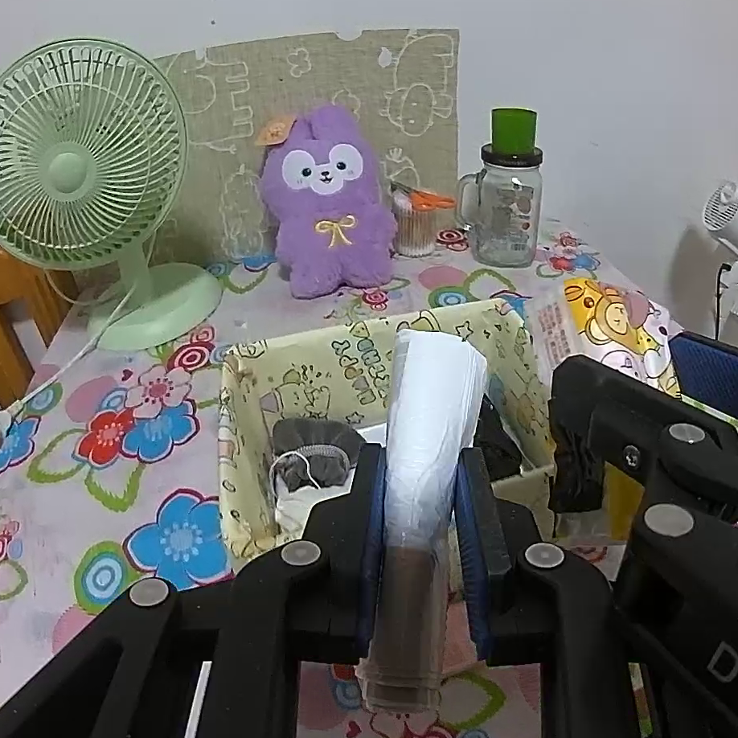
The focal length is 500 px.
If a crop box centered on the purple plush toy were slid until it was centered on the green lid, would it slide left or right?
right
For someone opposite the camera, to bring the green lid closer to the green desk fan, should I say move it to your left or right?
right
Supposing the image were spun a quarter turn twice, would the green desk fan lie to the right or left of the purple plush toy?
right
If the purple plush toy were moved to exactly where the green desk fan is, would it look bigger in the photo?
yes
